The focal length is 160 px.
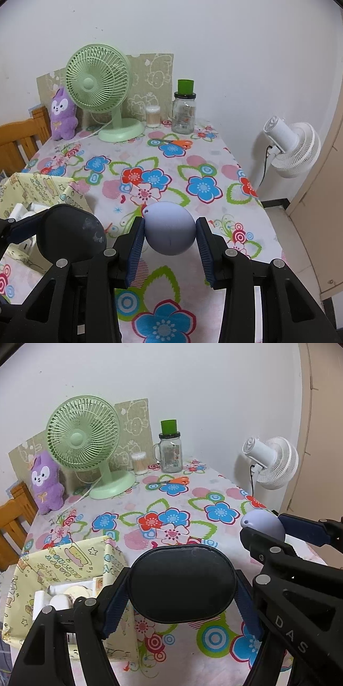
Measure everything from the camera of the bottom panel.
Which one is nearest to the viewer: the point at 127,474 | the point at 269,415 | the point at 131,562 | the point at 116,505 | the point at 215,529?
the point at 131,562

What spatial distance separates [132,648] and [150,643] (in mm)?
43

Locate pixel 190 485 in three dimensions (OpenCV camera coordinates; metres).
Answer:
(0.058, -0.087, 0.482)

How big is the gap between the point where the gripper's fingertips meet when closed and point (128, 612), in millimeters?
114

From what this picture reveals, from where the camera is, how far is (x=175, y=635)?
0.18 meters

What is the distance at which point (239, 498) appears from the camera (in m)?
0.41

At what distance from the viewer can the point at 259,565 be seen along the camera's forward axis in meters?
0.25

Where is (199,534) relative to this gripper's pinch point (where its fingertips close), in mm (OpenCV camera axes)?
(50, -5, 197)

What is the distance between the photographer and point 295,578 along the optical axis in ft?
0.19

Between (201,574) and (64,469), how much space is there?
0.65 metres

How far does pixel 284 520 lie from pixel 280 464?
658 millimetres

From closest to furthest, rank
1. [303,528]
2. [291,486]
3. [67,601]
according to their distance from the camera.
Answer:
[303,528] → [67,601] → [291,486]

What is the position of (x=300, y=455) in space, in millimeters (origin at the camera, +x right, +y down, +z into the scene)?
(932, -467, 860)

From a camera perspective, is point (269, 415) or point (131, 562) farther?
point (269, 415)

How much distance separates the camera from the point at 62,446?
322 millimetres

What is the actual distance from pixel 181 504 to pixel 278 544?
335 millimetres

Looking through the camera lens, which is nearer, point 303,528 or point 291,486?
point 303,528

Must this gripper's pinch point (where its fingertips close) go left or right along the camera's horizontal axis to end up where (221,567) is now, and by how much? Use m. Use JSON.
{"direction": "right", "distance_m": 0.027}

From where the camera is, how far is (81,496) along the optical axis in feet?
1.73

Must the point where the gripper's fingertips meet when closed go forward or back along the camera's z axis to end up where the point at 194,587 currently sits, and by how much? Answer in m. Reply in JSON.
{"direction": "back", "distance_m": 0.030}

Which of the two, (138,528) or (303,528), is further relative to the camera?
(138,528)

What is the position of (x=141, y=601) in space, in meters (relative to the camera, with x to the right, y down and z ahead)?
(-0.020, 0.054, 0.091)

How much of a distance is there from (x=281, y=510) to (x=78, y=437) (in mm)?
1515

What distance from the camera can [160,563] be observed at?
10.8cm

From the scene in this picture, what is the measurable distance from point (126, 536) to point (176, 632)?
0.725ft

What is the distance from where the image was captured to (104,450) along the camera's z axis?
0.38 metres

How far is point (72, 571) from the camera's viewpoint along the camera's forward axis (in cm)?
22.1
